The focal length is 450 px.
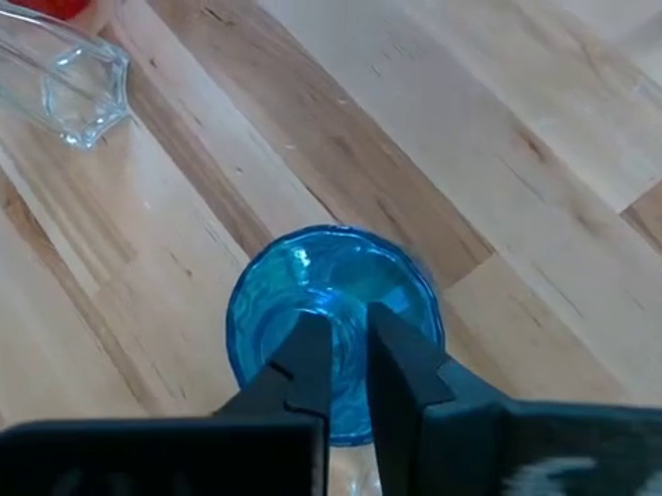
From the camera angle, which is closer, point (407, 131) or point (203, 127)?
point (407, 131)

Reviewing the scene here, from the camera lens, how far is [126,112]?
24.0 cm

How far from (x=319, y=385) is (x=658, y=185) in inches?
7.13

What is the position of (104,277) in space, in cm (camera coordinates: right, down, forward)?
(-12.6, 1.6, 24.0)

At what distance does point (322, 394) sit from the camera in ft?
0.210

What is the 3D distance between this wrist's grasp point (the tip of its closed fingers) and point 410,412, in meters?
0.039

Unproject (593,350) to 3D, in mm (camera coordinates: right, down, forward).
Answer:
(106, 42, 188)

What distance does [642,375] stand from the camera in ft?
0.606

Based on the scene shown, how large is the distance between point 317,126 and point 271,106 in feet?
0.087

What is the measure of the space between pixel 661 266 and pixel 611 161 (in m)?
0.046

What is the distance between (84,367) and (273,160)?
15.7 cm

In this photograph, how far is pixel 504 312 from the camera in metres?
0.196

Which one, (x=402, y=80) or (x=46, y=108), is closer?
(x=402, y=80)

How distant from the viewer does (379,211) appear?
0.209 metres

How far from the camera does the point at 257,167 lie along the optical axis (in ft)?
0.728

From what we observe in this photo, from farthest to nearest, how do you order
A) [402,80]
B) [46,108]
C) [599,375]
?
[46,108], [402,80], [599,375]

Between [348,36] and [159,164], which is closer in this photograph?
[348,36]

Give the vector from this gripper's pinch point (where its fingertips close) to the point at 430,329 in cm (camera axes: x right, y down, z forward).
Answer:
(2.2, 0.2, 0.8)

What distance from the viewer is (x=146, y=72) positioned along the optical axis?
0.237m

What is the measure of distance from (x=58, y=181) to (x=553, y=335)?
26.7cm

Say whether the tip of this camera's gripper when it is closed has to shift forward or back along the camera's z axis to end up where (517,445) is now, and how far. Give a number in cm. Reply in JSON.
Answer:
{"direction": "back", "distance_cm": 6.4}

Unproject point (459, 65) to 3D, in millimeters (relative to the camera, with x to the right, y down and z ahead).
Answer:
(57, -81, 202)

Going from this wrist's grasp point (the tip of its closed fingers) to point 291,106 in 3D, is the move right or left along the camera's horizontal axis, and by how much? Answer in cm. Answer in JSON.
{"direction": "left", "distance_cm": 2.3}

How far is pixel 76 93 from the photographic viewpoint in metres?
0.247

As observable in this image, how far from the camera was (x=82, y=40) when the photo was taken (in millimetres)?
247

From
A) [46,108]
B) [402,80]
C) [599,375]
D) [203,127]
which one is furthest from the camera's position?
[46,108]
